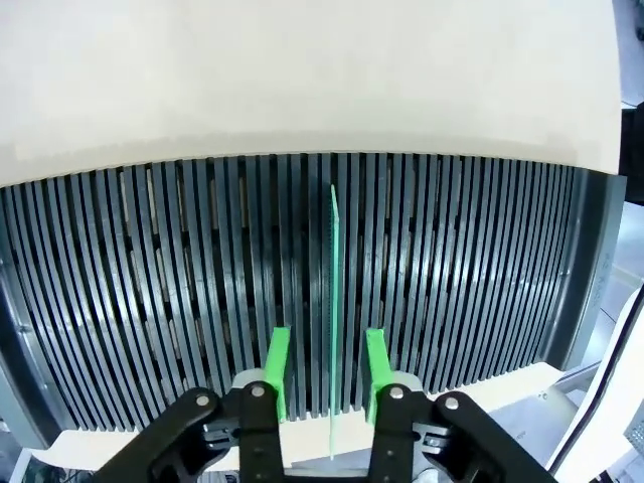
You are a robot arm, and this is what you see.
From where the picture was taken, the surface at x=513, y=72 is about 8.4 inches away.
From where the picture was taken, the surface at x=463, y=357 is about 10.1 inches away.
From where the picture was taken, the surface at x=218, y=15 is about 6.5 inches away.
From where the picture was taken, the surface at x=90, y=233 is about 6.5 inches away.
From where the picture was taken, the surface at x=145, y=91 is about 6.7 inches away.
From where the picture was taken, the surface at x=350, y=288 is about 8.3 inches away.
